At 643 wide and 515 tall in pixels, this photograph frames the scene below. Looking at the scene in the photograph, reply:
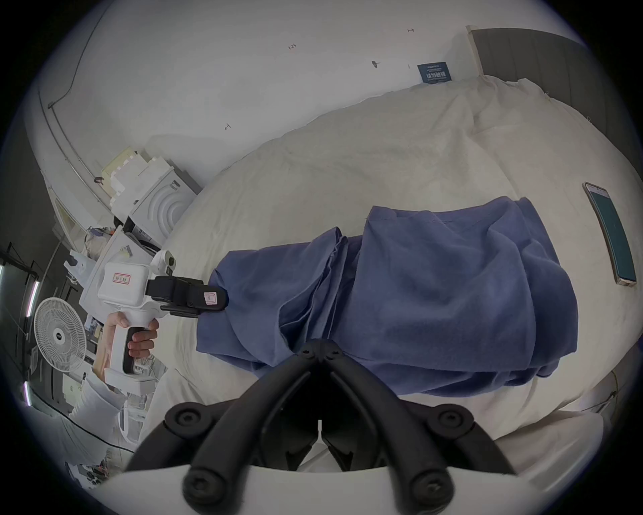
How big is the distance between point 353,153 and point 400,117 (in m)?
0.198

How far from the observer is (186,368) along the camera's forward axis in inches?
9.62

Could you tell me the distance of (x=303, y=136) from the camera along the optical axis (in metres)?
0.647

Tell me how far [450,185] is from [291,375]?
0.840 feet

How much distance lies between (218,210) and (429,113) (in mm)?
690

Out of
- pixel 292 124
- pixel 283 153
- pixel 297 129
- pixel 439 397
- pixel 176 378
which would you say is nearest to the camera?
pixel 439 397

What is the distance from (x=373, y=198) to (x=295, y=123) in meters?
1.024

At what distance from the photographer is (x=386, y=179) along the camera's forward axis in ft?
0.847

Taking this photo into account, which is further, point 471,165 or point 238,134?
point 238,134

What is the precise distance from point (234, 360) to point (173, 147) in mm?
1761

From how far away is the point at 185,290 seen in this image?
0.700 ft

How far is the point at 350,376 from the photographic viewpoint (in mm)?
68

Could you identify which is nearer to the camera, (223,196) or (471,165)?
(471,165)

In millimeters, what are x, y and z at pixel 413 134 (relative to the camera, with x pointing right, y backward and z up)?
(180, -295, 242)

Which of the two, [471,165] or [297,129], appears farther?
[297,129]

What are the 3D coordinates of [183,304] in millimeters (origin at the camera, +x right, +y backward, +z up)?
(-184, -205, -62)

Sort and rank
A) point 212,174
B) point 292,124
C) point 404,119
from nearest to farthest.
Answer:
point 404,119 < point 292,124 < point 212,174

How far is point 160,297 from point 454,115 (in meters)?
0.631

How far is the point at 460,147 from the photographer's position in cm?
18.1

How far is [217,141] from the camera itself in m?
1.068

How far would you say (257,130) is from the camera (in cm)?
100.0

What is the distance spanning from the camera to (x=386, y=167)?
27.4 centimetres

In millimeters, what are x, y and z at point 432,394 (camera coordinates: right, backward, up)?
(90, -111, -111)
